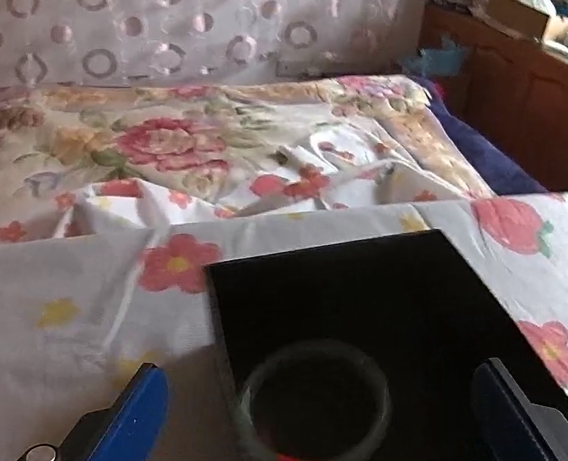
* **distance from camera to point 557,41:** 1.37 m
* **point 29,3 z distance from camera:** 1.43 m
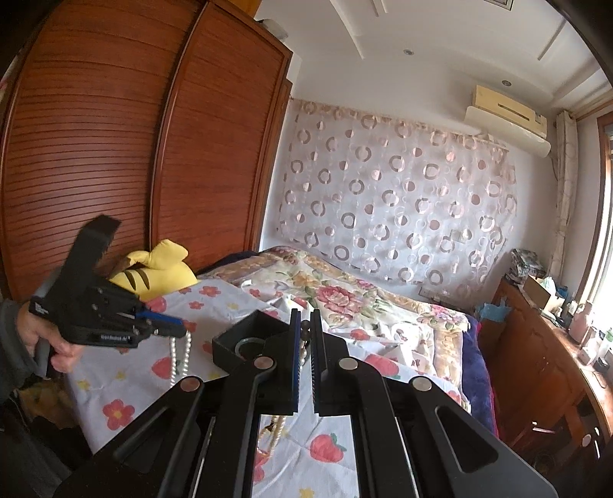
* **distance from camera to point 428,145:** 1.68 m
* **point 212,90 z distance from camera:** 0.82 m
